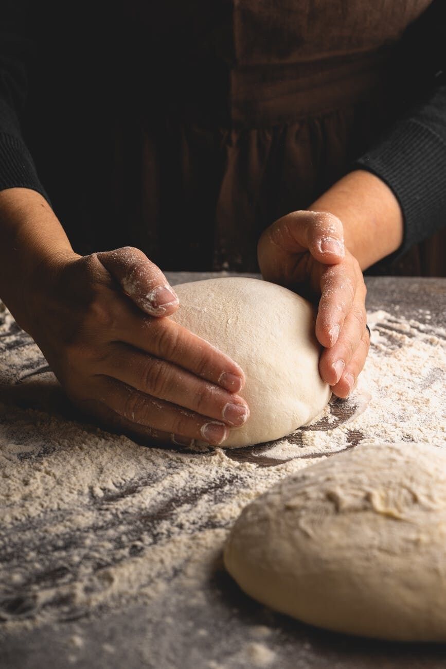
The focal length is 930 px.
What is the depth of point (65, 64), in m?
0.906
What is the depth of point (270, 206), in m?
0.923
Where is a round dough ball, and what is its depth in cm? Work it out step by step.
Position in the image: (260, 350)
Edge pixels: (220, 278), (303, 424)
Apparent size = sqrt((303 - 220)^2 + (424 - 278)^2) = 168 px
Real size ≈ 11.5 cm
Distance = focal length * real size / apparent size = 930 * 11.5 / 168 = 63.7 cm
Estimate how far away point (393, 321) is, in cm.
83.0
